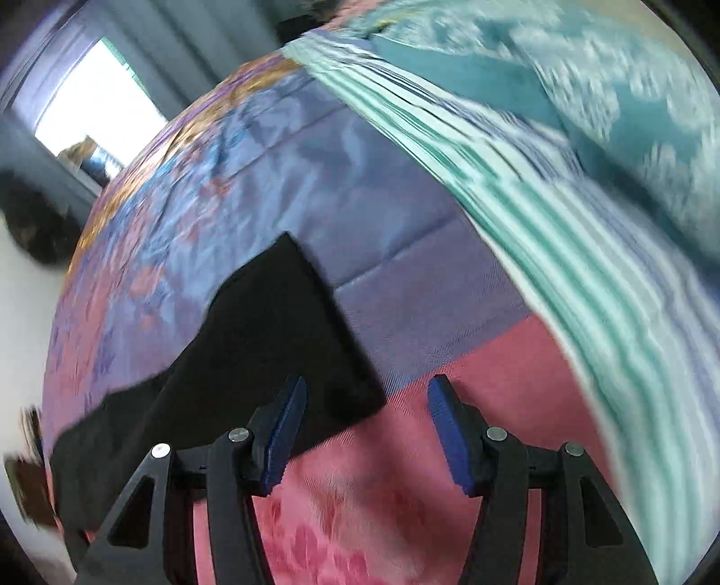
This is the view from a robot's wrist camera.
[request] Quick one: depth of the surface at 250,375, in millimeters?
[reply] About 163 mm.
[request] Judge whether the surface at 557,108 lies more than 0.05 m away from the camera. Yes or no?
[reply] Yes.
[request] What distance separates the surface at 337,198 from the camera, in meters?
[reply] About 0.208 m.
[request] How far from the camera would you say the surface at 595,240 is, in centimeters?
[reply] About 11.9 cm.
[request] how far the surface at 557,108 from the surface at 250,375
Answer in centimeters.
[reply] About 28.4 cm.
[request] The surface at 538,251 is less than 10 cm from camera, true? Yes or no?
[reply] No.
